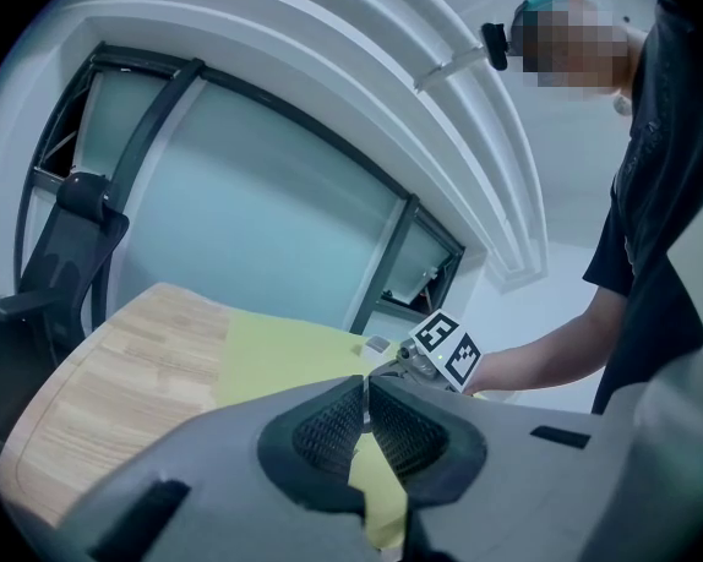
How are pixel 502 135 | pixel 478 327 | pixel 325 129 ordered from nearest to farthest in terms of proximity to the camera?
pixel 502 135 < pixel 325 129 < pixel 478 327

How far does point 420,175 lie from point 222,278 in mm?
1327

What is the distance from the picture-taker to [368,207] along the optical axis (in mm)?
1238

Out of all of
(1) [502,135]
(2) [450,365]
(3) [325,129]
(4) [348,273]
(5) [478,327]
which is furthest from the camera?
(5) [478,327]

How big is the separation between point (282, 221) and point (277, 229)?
0.06m

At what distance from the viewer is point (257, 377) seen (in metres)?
0.38

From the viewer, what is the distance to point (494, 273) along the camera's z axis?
1801 mm

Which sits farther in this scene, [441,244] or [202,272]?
[441,244]

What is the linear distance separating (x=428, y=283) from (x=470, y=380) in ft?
6.12

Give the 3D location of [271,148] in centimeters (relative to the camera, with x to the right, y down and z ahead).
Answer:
(-45.3, -73.5, 87.0)

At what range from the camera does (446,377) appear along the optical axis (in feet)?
0.59

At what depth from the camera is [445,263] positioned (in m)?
1.86

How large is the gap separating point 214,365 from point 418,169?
1.27 m

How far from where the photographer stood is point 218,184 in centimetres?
80.7

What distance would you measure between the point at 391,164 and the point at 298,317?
1.18m

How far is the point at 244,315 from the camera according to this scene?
2.116ft

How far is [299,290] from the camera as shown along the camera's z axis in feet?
3.88

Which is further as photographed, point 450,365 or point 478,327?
point 478,327

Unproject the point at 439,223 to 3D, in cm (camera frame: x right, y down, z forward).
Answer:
(76.9, -51.7, 149.7)

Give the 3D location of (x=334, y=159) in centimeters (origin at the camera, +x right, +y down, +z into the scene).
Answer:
(-11.1, -75.9, 104.2)

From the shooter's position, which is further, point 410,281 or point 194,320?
point 410,281

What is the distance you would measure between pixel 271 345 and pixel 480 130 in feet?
4.41

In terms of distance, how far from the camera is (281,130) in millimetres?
857
